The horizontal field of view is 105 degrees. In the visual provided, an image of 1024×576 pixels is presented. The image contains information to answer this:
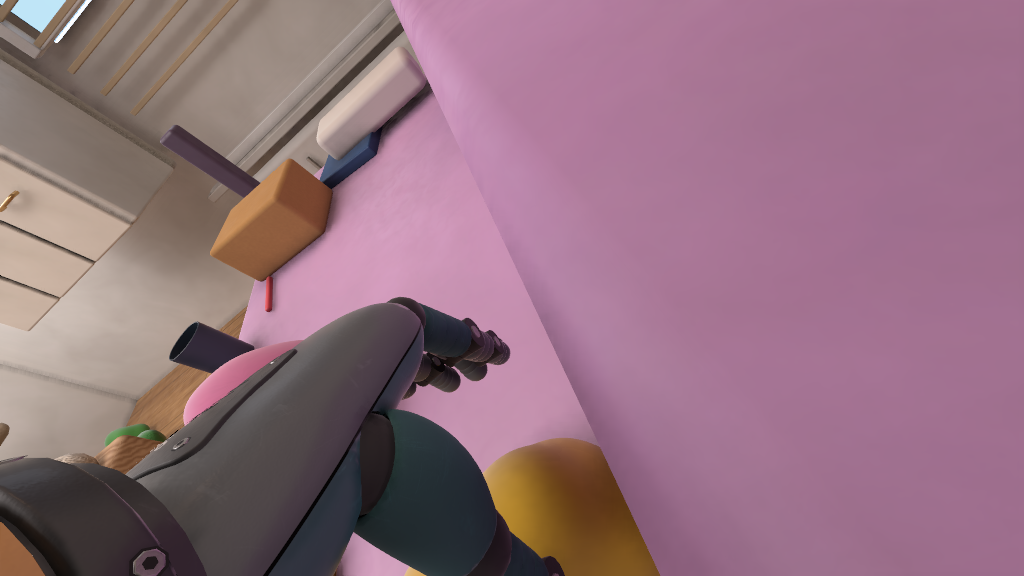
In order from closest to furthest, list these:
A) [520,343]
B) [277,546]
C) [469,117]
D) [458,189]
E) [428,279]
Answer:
[277,546], [469,117], [520,343], [428,279], [458,189]

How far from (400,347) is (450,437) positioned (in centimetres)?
2.9

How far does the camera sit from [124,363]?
330.0cm

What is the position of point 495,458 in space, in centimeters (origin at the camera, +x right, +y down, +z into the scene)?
(-1.4, 14.9, 34.5)

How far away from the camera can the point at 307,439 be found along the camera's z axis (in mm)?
76

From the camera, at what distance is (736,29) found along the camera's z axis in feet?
0.300

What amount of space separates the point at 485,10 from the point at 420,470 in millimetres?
222

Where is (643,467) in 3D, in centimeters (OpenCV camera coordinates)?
(2.1, 2.9, 6.3)

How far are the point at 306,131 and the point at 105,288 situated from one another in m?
2.086

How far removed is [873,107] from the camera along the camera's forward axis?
6.4 cm

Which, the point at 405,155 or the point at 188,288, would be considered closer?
the point at 405,155

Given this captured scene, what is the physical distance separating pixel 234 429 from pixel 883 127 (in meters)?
0.122

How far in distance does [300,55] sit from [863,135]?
288.6 cm

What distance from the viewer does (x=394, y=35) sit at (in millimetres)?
2353

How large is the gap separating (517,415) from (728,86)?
31.7 cm

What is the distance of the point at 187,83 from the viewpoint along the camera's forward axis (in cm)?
222.7

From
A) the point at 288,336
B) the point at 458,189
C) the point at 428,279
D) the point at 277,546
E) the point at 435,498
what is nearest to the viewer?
the point at 277,546

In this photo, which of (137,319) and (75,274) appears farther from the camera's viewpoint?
(137,319)

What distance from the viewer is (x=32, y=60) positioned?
1.996 meters

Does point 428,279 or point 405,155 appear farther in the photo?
point 405,155

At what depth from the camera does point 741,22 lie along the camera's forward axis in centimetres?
9.2

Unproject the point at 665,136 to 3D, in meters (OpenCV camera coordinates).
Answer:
(0.033, -0.033, 0.086)

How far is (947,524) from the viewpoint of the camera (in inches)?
1.50
